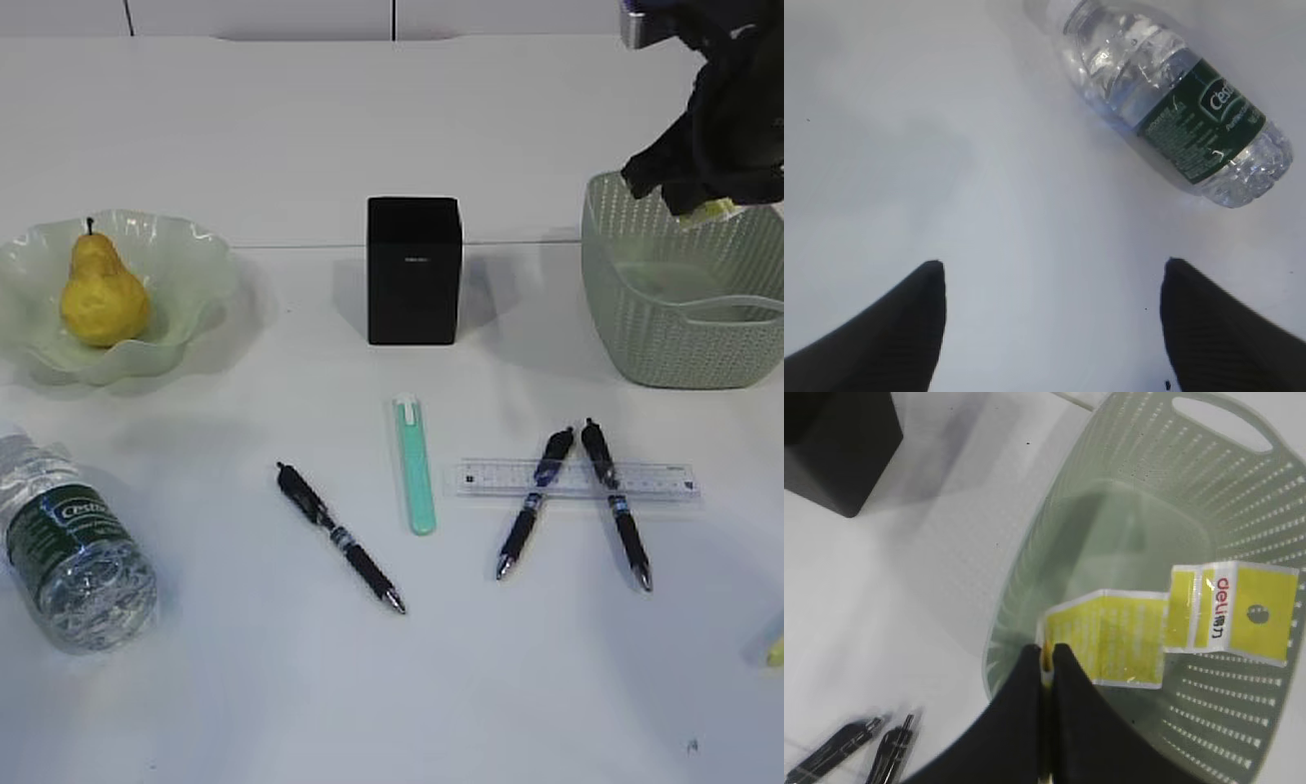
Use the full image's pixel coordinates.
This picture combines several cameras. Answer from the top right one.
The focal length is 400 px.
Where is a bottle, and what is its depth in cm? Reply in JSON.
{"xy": [1176, 101], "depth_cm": 23.3}
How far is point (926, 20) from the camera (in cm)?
29.1
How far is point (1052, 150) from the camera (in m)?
0.289
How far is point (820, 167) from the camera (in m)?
0.293
